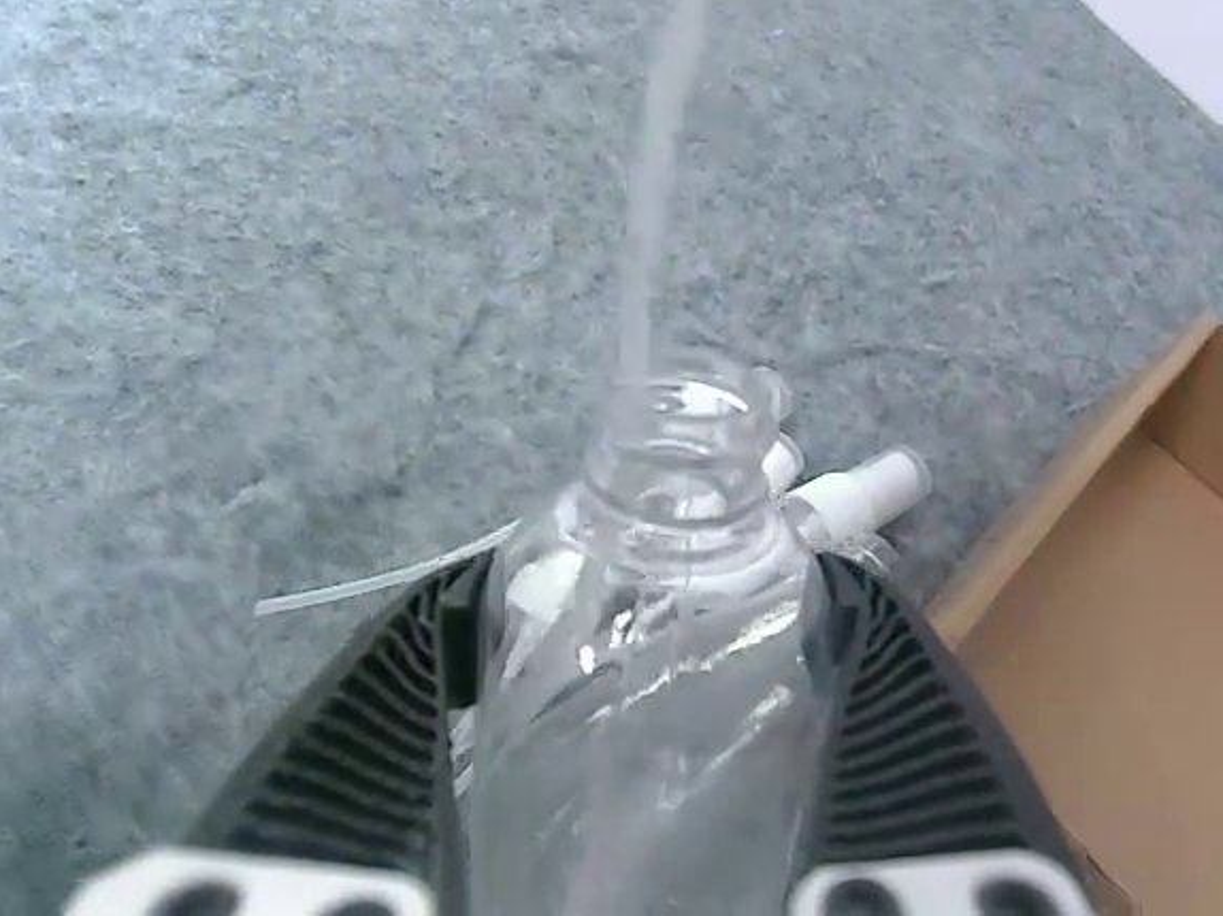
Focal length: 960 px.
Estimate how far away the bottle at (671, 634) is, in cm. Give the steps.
Actual size ≈ 4.3 cm
Endpoints: (484, 634), (812, 634)
Apparent size = 812 − 484 = 328 px
Depth = focal length × actual size / apparent size = 960 × 4.3 / 328 = 12.6 cm
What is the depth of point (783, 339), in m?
0.311
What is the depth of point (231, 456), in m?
0.248
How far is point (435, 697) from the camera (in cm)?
9.8
